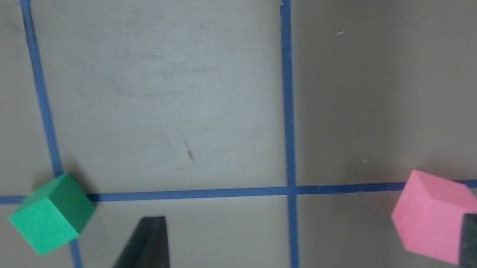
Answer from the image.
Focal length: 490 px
Query: How much reach is still needed along the approach axis to get level with the pink cube at pixel (x=433, y=203)?
Result: 269 mm
Query: How far must I translate sideways so my jaws align with the pink cube at pixel (x=433, y=203)?
Result: 123 mm right
